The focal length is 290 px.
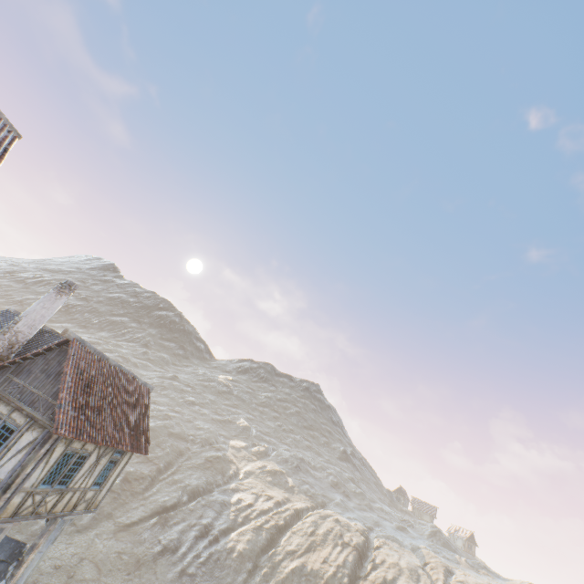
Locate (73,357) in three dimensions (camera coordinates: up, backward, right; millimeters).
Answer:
(-2685, -12016, -8993)

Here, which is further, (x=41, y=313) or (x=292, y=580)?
(x=292, y=580)

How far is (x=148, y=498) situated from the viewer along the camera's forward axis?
33.5 metres

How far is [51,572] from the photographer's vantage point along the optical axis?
72.0 feet

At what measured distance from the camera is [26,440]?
10516mm

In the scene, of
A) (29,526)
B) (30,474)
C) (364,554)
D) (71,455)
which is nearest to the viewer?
(30,474)

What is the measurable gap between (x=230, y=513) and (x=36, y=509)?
31.9m

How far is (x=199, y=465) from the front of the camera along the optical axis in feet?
143

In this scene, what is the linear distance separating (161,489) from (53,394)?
32.4m

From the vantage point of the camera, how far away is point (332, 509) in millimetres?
48062

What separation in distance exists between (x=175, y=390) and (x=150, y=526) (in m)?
42.7

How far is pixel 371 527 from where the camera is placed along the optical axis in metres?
48.1

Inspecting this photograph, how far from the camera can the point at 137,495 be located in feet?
110

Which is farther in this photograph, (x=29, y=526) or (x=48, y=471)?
(x=29, y=526)

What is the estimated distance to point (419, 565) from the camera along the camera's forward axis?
38.5 meters

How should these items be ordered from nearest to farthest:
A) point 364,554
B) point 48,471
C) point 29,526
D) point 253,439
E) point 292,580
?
point 48,471, point 29,526, point 292,580, point 364,554, point 253,439

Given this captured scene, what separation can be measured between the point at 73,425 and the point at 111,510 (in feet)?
90.6

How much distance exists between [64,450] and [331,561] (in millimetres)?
35903

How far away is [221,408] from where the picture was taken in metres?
74.2

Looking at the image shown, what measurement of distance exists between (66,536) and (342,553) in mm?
29374

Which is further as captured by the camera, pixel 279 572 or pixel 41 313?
pixel 279 572

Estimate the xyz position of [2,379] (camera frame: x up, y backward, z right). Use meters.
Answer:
(-3.45, -11.57, -11.48)

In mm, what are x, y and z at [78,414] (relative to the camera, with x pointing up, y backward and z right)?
(-4843, -11523, -8409)
